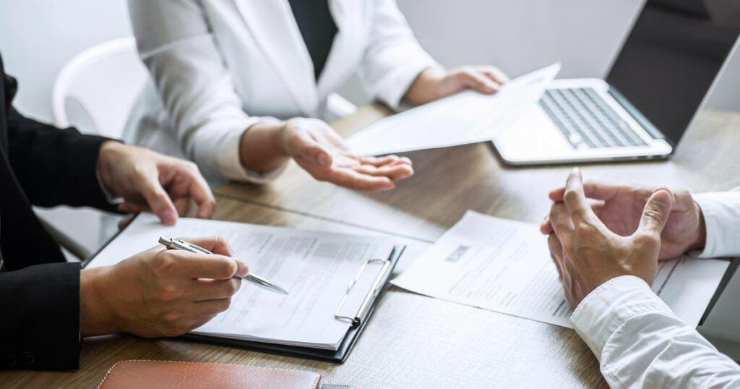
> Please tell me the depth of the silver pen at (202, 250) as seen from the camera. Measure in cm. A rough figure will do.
85 centimeters.
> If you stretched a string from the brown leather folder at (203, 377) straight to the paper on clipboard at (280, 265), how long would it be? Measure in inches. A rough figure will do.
7 inches.
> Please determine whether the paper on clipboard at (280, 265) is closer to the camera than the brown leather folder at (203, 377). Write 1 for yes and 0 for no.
0
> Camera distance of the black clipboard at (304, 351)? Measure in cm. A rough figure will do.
83 centimeters.
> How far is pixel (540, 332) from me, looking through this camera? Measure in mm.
851 millimeters.
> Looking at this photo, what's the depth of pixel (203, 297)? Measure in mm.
833 millimeters.
